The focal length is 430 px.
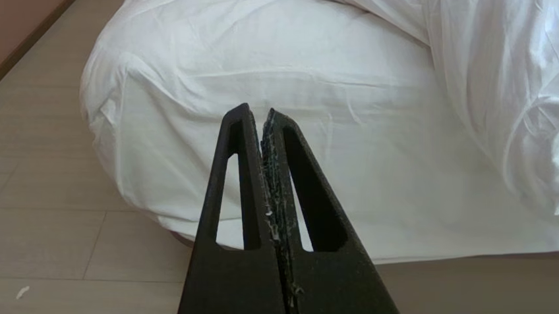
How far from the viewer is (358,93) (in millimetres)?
481

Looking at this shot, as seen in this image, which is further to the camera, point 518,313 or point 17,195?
point 17,195

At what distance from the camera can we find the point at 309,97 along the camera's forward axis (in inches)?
19.04

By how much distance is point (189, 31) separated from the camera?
1.657 feet

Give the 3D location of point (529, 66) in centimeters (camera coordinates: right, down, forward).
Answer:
(19.1, -7.1, 34.8)

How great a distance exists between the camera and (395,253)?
581mm

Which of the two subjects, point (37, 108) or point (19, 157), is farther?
point (37, 108)

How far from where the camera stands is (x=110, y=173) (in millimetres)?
573

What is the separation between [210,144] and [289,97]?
0.366 ft

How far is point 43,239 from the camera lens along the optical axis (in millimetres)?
910

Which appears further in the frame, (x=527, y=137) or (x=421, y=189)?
(x=421, y=189)

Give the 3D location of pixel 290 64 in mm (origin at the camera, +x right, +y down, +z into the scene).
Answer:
(10, -105, 483)

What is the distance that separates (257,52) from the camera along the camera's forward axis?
49.0cm

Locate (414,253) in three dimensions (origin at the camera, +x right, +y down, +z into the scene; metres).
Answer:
(0.173, 0.125, 0.582)

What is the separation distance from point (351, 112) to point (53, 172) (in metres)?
0.904

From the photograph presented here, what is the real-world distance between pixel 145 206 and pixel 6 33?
1308mm

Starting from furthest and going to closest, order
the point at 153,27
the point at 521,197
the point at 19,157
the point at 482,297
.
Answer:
the point at 19,157 → the point at 482,297 → the point at 153,27 → the point at 521,197

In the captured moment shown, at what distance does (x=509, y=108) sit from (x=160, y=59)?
0.351 metres

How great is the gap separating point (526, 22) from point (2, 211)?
107.9 centimetres

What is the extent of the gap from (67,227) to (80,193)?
0.110 metres

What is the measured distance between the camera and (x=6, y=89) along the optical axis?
136.6cm

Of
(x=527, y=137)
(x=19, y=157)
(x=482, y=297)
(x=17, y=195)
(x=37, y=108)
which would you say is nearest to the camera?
(x=527, y=137)

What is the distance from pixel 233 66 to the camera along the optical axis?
0.485 meters
